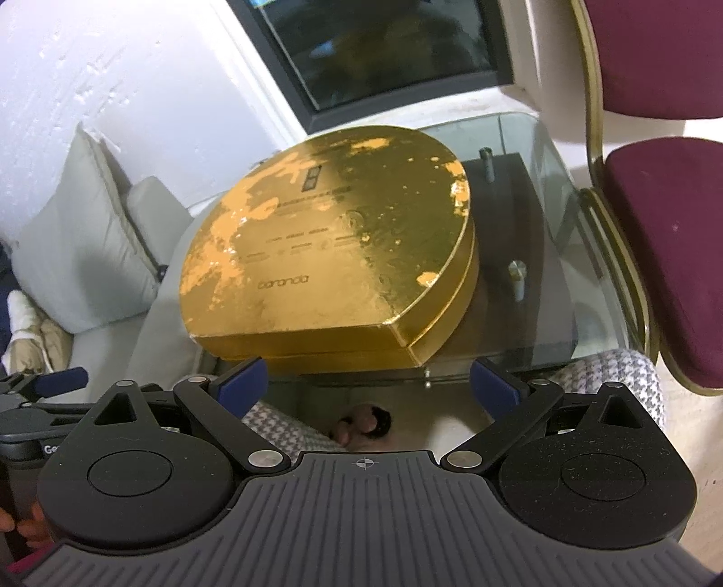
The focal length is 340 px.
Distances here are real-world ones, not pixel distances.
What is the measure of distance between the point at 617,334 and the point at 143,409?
1.297ft

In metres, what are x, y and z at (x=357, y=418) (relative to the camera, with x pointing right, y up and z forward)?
(-0.023, -0.253, 0.625)

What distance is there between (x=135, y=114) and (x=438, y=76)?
0.624 meters

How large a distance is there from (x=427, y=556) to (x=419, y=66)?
27.97 inches

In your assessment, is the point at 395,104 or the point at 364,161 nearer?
the point at 364,161

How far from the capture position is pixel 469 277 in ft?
1.049

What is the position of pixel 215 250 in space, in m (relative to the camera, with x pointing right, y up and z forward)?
(-0.199, 0.051, 0.402)

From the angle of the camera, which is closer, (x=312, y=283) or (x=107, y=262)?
(x=312, y=283)

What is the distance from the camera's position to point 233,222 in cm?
41.5

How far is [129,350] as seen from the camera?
2.152ft

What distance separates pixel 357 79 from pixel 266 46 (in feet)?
0.666

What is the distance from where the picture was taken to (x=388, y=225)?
309 millimetres

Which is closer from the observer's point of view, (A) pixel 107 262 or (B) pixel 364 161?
(B) pixel 364 161

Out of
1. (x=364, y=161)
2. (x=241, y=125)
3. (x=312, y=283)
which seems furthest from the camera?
(x=241, y=125)

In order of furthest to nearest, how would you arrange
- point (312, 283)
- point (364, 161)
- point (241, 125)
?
point (241, 125) → point (364, 161) → point (312, 283)

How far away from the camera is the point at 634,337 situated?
0.932ft

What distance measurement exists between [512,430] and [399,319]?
0.609 ft

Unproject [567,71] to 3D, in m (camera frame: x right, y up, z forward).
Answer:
(0.311, 0.343, 0.373)

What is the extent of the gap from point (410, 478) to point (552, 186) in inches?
19.75

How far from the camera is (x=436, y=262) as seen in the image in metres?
0.267

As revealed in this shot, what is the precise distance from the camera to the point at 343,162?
1.270 ft

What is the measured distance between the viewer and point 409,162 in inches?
13.60

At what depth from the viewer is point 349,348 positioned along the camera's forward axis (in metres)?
0.285
